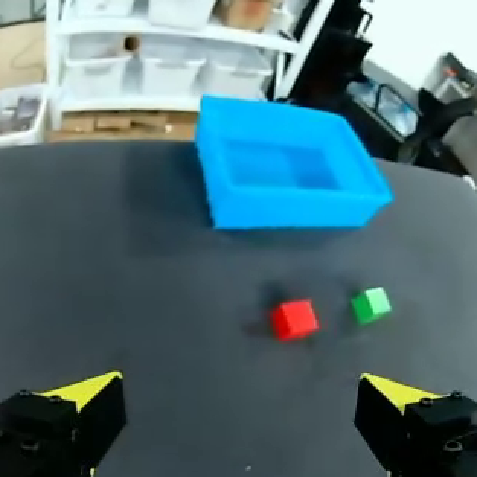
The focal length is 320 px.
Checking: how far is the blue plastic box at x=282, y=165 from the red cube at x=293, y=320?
24.4 centimeters

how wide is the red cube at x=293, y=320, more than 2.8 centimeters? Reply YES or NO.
YES

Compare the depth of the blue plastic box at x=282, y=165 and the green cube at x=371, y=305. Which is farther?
the blue plastic box

